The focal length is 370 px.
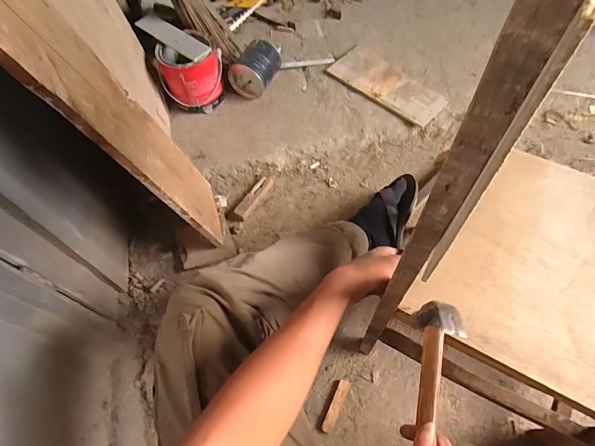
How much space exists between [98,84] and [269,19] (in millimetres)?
894

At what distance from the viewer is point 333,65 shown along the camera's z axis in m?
1.122

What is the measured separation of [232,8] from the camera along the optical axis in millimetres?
1244

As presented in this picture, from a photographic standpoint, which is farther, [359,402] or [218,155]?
[218,155]

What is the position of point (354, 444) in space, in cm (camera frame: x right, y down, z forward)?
(10.5, 40.3, 67.8)

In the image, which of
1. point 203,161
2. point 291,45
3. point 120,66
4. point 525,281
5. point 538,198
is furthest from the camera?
point 291,45

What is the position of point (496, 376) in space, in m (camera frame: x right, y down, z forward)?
(0.387, 0.299, 0.724)

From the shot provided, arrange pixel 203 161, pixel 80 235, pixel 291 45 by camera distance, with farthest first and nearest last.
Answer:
pixel 291 45 → pixel 203 161 → pixel 80 235

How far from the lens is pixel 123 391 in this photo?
2.434 feet

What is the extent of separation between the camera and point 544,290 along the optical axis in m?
0.481

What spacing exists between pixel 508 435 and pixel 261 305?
53.0 centimetres

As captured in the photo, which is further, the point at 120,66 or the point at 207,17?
the point at 207,17

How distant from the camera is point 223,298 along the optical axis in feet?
1.533

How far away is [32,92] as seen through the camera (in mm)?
421

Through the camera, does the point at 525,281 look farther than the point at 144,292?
No

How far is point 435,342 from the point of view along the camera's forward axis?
0.401 meters

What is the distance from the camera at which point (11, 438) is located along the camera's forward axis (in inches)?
18.42

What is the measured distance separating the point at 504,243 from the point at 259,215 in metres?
0.557

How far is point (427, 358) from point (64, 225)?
2.014ft

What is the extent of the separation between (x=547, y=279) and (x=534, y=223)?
0.272 feet

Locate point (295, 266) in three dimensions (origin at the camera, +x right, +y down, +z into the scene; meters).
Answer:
(-0.004, 0.071, 0.614)

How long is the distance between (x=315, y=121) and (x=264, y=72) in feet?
0.651

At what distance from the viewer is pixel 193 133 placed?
1009mm
